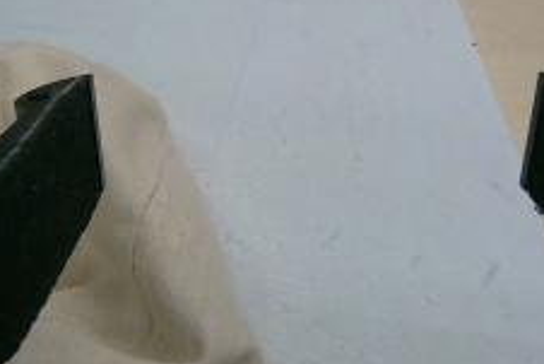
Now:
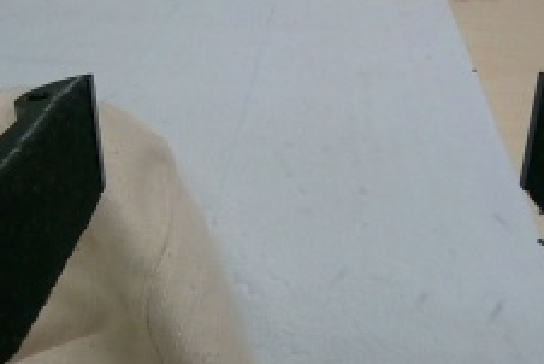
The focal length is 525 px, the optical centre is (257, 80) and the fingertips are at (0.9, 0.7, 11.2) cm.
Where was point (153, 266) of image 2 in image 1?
[141, 213]
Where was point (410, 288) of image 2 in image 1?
[403, 250]
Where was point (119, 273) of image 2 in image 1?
[104, 219]
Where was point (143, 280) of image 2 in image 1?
[129, 226]
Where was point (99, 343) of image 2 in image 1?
[86, 293]
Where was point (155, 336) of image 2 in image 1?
[140, 279]
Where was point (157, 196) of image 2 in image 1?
[147, 149]
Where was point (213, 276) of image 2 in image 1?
[202, 232]
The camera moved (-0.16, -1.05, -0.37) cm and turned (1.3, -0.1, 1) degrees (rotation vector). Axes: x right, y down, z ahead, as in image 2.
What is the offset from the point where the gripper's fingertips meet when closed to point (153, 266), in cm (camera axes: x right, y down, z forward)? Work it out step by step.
Same point in image 1: (141, 213)
Lens distortion: small
With the camera's turn undone = (141, 213) rotated by (-1.3, 0.1, -1) degrees = (144, 228)
Shift in y = 228 - 266 = -38 px
Pixels from centre = 228 - 80 = 148 px
Depth = (focal length * move down - pixels from centre * move ahead) / shift = (525 * (-1.05) - 148 * (-0.37)) / (-38) = (-551.25 - (-54.76)) / (-38) = -496.49 / (-38) = 13.1 cm
Right of the camera = (x - centre x) * depth / focal length = (153 - 257) * 13.1 / 525 = -2.6 cm
Down from the camera = (y - centre y) * depth / focal length = (266 - 80) * 13.1 / 525 = 4.6 cm
From the fingertips = (right, down, depth) - fingertips = (-2.6, 4.6, 13.1) - (0.9, 0.7, 11.2) = (-3.5, 3.9, 1.9) cm
Would the fingertips close on that exact spot? no
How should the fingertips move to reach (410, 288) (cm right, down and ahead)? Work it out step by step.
Same point in image 1: (403, 250)
Lens distortion: small
With the camera's turn undone = (403, 250) rotated by (-1.3, 0.1, -1) degrees = (408, 261)
Shift in y = 261 - 288 = -27 px
Pixels from centre = 261 - 80 = 181 px
Depth = (focal length * move down - pixels from centre * move ahead) / shift = (525 * (-1.05) - 181 * (-0.37)) / (-27) = (-551.25 - (-66.97)) / (-27) = -484.28 / (-27) = 17.9 cm
Right of the camera = (x - centre x) * depth / focal length = (410 - 257) * 17.9 / 525 = 5.2 cm
Down from the camera = (y - centre y) * depth / focal length = (288 - 80) * 17.9 / 525 = 7.1 cm
From the fingertips = (right, down, depth) - fingertips = (5.2, 7.1, 17.9) - (0.9, 0.7, 11.2) = (4.3, 6.4, 6.7) cm
Would the fingertips close on that exact spot? no
